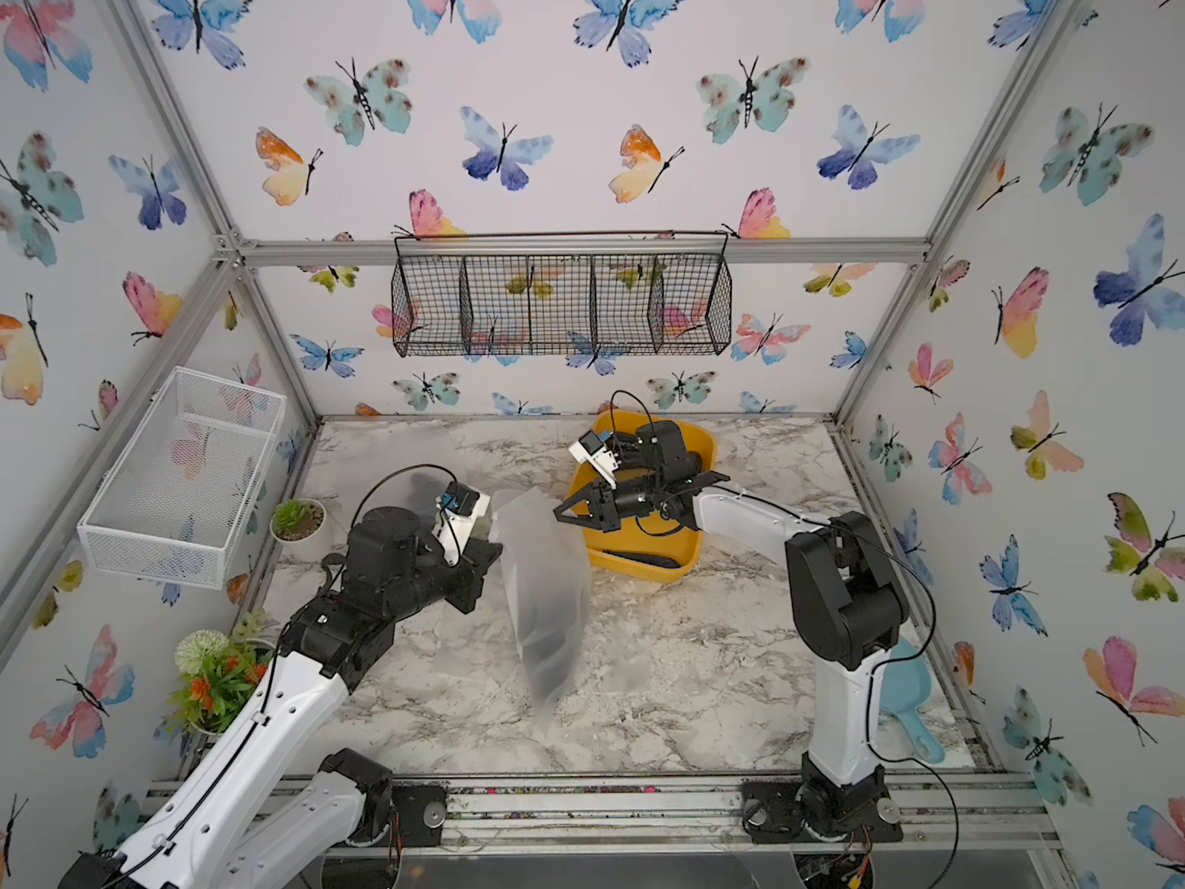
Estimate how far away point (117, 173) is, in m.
0.737
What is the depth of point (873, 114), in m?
0.817
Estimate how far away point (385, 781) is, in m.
0.678
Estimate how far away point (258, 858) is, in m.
0.503
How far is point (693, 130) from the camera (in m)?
0.830
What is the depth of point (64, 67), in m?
0.655
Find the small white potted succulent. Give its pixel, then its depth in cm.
(295, 525), 94.7 cm
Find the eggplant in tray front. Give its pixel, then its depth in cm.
(667, 563), 96.1 cm
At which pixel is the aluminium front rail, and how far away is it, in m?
(682, 816), 0.764 m
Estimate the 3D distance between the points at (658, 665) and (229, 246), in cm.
98.3
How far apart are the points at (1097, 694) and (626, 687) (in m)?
0.583
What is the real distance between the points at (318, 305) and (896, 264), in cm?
104.8
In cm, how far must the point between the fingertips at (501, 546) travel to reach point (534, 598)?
9.9
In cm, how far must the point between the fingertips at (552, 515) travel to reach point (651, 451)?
18.3
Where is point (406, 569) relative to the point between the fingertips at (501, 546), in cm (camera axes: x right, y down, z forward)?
-8.3, 0.1, -16.5
